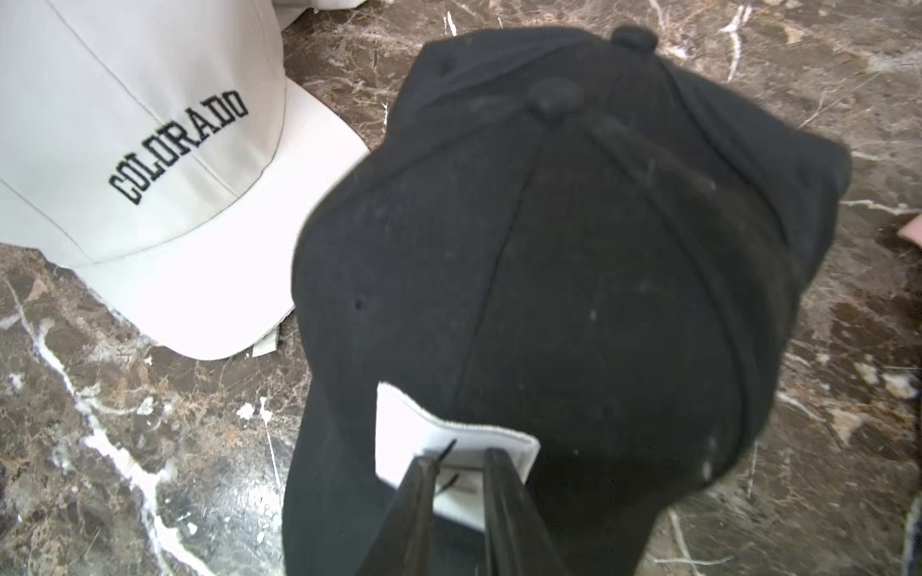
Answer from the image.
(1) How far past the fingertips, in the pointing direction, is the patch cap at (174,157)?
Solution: 0.116 metres
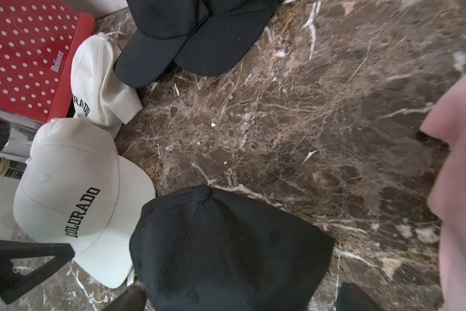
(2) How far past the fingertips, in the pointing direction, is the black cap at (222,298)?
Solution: 0.021 metres
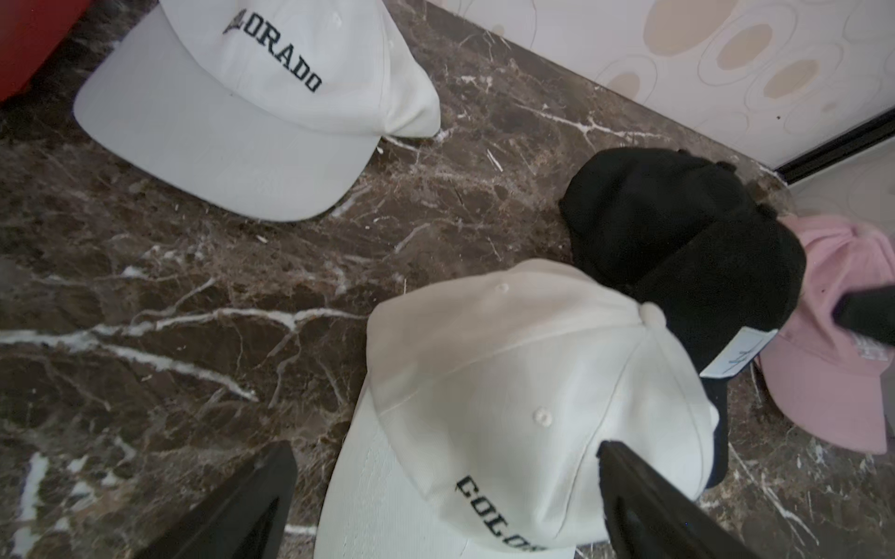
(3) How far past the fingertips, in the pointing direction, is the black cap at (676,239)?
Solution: 0.172 metres
